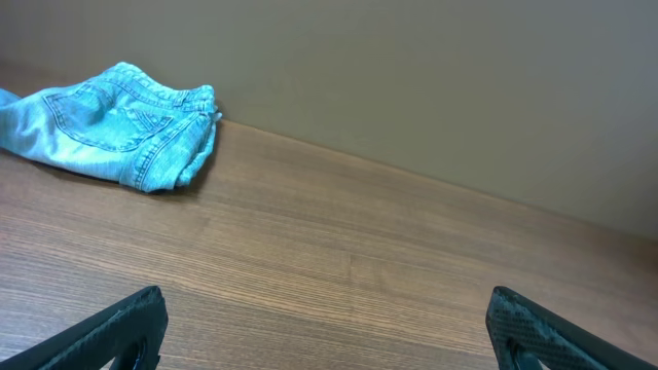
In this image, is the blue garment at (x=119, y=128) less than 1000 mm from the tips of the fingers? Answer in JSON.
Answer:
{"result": true}
